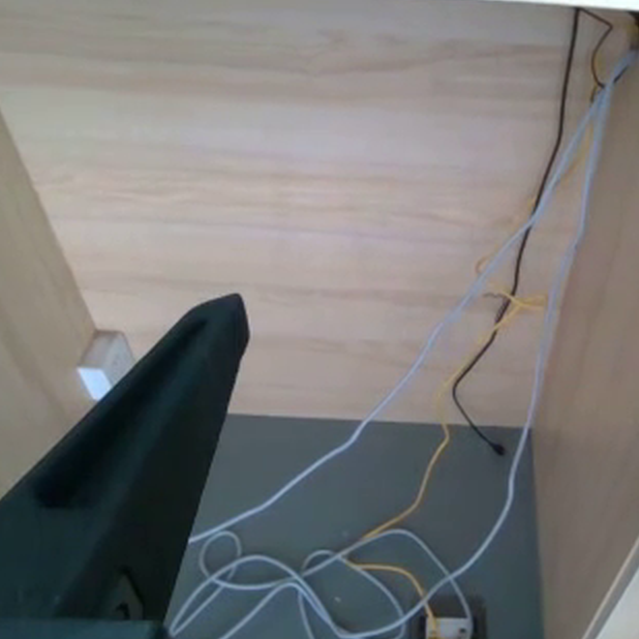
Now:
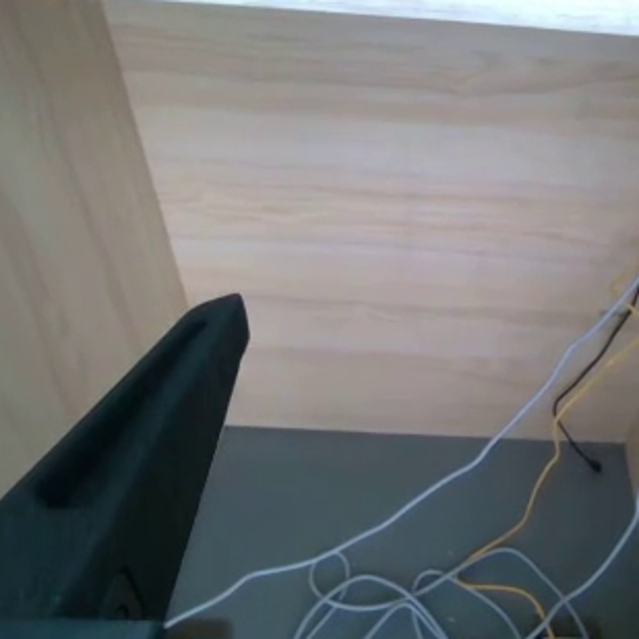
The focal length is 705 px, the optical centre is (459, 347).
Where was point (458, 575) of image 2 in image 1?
[348, 556]
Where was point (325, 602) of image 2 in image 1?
[212, 581]
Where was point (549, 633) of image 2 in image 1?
[428, 612]
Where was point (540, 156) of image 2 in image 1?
[399, 135]
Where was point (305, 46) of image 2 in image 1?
[150, 25]
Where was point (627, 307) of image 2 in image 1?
[510, 288]
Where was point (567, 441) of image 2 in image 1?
[467, 425]
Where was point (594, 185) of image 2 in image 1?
[457, 164]
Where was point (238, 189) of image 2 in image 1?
[109, 169]
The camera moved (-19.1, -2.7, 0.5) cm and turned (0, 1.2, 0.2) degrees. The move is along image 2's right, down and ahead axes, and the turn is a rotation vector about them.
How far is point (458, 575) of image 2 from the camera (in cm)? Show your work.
Same point in image 1: (348, 556)
Lens distortion: small
Corrected for the turn = (348, 556) rotated by (0, -1.2, -0.2) degrees = (334, 557)
Parallax in x = 334 - 458 = -124 px
Pixels from centre = 334 - 459 = -125 px
Depth = (focal length · move right - pixels from centre · move ahead) / parallax = (705 · (-19.1) - (-125) · 0.5) / (-124) = (-13465.5 - (-62.5)) / (-124) = -13403 / (-124) = 108.1 cm
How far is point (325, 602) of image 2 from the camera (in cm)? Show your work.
Same point in image 1: (212, 581)
Lens distortion: small
Corrected for the turn = (212, 581) rotated by (0, -1.2, -0.2) degrees = (196, 584)
Parallax in x = 196 - 325 = -129 px
Pixels from centre = 196 - 459 = -263 px
Depth = (focal length · move right - pixels from centre · move ahead) / parallax = (705 · (-19.1) - (-263) · 0.5) / (-129) = (-13465.5 - (-131.5)) / (-129) = -13334 / (-129) = 103.4 cm
